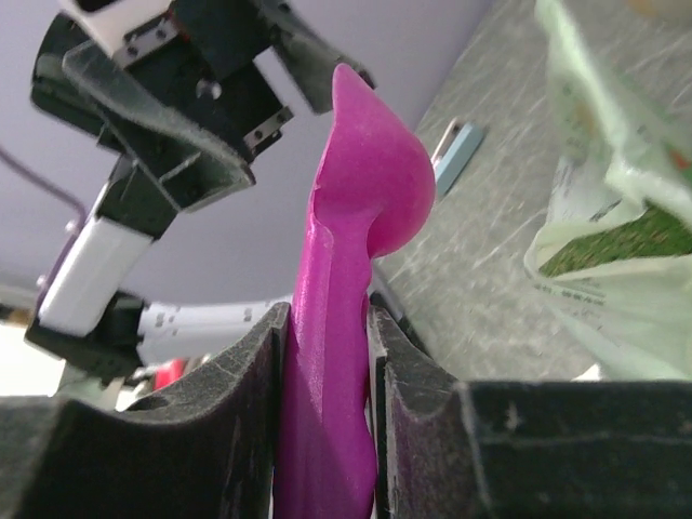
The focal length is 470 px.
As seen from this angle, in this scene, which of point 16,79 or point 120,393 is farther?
point 120,393

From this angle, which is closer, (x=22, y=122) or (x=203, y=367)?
(x=203, y=367)

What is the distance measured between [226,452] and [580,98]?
267 millimetres

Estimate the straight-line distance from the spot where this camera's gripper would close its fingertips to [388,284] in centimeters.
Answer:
57.8

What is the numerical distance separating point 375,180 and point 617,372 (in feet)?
0.739

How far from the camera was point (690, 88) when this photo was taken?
41.5 cm

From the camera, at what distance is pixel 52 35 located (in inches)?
11.76

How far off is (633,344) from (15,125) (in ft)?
2.545

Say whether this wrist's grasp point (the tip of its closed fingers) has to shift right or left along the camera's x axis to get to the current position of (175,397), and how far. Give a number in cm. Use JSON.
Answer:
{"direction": "left", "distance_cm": 2.4}

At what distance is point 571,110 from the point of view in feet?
0.906

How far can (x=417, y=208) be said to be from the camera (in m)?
0.175

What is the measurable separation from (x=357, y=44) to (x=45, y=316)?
1.836 ft

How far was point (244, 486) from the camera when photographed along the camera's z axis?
0.252ft

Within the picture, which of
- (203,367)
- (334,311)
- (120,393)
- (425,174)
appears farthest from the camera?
(120,393)

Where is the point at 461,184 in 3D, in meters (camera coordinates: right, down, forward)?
(0.160, -0.104, 0.649)

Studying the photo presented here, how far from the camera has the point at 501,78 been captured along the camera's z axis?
0.646 metres

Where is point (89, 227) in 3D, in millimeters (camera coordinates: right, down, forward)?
(-226, -28, 412)

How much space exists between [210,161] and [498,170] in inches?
17.48

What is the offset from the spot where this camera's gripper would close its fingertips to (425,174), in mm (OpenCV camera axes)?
(34, -50, 28)

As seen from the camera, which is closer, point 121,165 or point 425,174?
point 425,174

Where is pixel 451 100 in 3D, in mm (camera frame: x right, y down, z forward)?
(166, -251, 734)

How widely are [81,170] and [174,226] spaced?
15.8 cm

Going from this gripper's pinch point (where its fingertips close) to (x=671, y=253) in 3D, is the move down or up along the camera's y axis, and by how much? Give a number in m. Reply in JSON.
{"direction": "up", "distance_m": 0.020}

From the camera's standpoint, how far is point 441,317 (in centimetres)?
60.1

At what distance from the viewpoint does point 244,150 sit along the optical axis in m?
0.293

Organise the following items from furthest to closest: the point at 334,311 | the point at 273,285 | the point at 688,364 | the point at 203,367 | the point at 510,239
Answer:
the point at 273,285 > the point at 510,239 > the point at 688,364 > the point at 334,311 > the point at 203,367

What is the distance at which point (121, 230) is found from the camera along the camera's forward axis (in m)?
0.413
